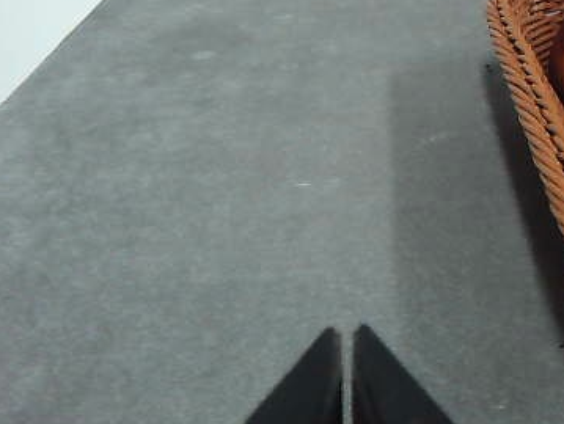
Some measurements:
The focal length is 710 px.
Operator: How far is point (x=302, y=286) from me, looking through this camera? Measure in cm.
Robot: Close to 30.9 cm.
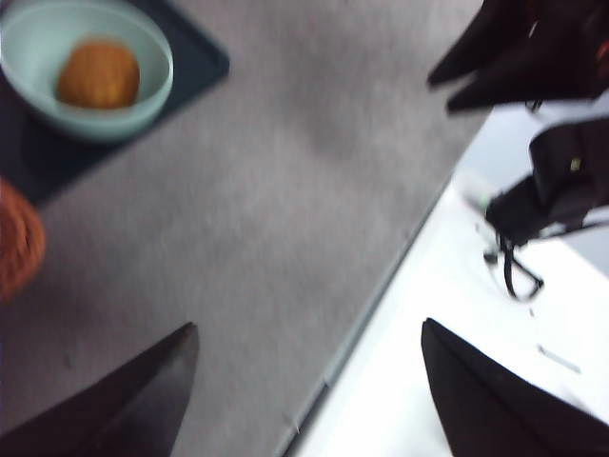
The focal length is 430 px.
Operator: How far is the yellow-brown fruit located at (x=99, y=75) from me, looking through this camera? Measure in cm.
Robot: Close to 33.7 cm.
